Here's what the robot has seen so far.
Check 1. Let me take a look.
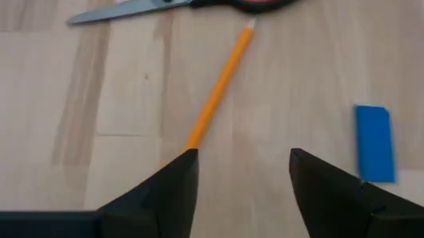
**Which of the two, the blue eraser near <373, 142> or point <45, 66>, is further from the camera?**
point <45, 66>

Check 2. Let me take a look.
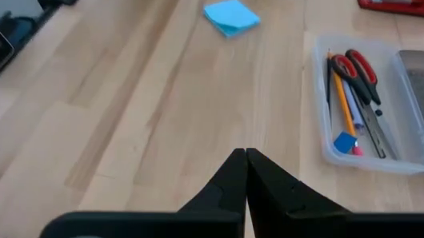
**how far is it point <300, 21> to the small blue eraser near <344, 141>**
approximately 0.254 m

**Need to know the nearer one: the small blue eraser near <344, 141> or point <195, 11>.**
the small blue eraser near <344, 141>

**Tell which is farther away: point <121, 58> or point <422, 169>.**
point <121, 58>

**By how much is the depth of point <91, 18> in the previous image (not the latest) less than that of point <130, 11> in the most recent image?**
0.248 m

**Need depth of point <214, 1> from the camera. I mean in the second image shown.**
approximately 0.480 m

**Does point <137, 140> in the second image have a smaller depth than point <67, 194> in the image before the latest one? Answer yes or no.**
no

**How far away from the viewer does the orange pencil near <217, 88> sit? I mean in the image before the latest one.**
approximately 0.176 m

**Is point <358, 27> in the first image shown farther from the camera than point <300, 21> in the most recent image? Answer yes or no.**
no

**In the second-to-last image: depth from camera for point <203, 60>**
approximately 0.186 m

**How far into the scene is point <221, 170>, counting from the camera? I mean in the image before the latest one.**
approximately 0.167 m

